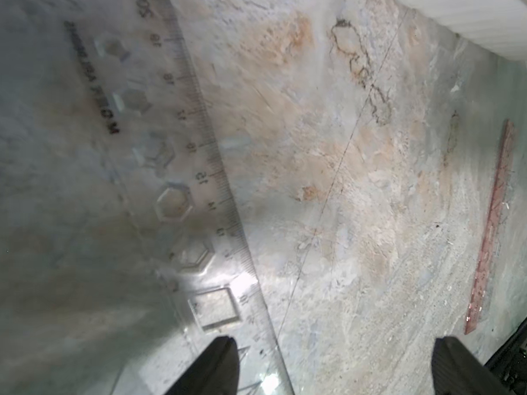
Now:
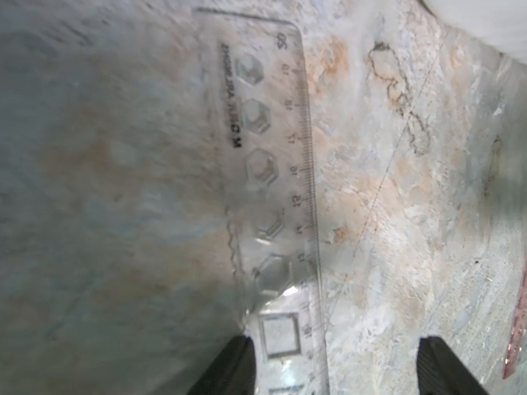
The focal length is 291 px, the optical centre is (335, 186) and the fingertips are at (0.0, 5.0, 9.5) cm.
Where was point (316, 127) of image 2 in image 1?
[284, 94]
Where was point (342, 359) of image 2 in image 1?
[313, 305]
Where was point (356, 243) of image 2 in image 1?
[324, 201]
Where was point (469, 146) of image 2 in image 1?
[428, 119]
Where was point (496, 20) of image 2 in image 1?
[445, 2]
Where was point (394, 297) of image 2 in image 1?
[360, 253]
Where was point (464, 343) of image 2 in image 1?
[427, 299]
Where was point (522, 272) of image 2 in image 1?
[482, 238]
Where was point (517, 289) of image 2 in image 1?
[476, 254]
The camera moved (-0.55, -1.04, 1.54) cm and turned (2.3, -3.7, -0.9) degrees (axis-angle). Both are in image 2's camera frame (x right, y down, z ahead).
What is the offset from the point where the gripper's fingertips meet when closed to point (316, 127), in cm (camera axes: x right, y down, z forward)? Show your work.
Match in image 1: (284, 94)
Lens distortion: small, but non-square pixels can throw off triangulation
Depth ~ 10.4 cm
Right of the camera = (x - centre x) * depth / focal length = (316 - 335) * 10.4 / 291 = -0.7 cm
Down from the camera = (y - centre y) * depth / focal length = (127 - 186) * 10.4 / 291 = -2.1 cm
From the fingertips = (right, down, depth) - fingertips = (-0.7, -2.1, 10.4) - (0.0, 5.0, 9.5) = (-0.7, -7.1, 0.9) cm
Is that point where the fingertips would close? no
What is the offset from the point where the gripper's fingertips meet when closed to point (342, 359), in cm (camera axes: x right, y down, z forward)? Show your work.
Match in image 1: (313, 305)
Lens distortion: small
Without the rotation = (313, 305) rotated by (-2.3, 3.7, 0.9) degrees = (330, 318)
Disparity in y = 318 - 359 = -41 px
Pixels from centre = 318 - 186 = 132 px
Depth = (focal length * move down - pixels from centre * move ahead) / disparity = (291 * (-1.04) - 132 * 1.54) / (-41) = (-302.64 - 203.28) / (-41) = -505.92 / (-41) = 12.3 cm
Right of the camera ~ 0.3 cm
Down from the camera ~ 6.8 cm
From the fingertips = (right, down, depth) - fingertips = (0.3, 6.8, 12.3) - (0.0, 5.0, 9.5) = (0.3, 1.8, 2.8) cm
Is that point where the fingertips would close? no
